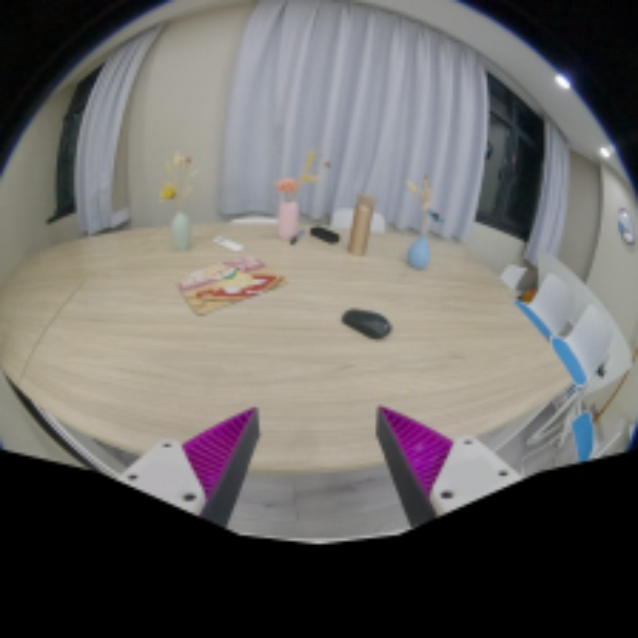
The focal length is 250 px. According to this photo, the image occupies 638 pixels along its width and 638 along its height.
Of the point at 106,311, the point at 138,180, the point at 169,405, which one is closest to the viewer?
the point at 169,405

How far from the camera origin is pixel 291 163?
1117 millimetres

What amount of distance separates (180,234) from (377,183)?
3.780 ft

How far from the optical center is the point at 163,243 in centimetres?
78.5

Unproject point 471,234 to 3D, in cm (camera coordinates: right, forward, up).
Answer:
(120.5, 162.9, 65.9)

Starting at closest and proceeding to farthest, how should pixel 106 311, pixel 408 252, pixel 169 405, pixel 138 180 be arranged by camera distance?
pixel 169 405
pixel 106 311
pixel 408 252
pixel 138 180

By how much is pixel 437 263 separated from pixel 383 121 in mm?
912

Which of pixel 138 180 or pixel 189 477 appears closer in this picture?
pixel 189 477

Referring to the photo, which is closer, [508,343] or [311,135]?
[508,343]

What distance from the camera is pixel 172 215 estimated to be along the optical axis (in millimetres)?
1275

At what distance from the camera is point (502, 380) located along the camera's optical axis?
440 mm

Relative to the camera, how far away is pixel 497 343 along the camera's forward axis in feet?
1.803

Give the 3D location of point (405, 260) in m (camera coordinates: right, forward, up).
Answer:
(0.327, 0.890, 0.218)

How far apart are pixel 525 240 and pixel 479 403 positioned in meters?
2.374

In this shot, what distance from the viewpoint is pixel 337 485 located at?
0.908 meters

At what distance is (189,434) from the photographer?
0.946ft

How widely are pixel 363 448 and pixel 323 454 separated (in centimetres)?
5.7

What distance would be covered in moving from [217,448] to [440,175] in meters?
1.701

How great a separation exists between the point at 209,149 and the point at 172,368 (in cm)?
132.1

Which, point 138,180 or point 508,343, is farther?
point 138,180

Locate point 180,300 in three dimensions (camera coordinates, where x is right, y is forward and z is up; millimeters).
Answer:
(-328, 526, 42)

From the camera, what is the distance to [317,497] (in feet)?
2.805

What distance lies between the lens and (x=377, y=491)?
891 millimetres
